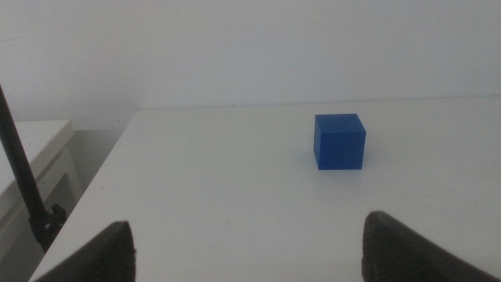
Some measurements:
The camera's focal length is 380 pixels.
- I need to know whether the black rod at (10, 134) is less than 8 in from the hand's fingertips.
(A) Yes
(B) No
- (B) No
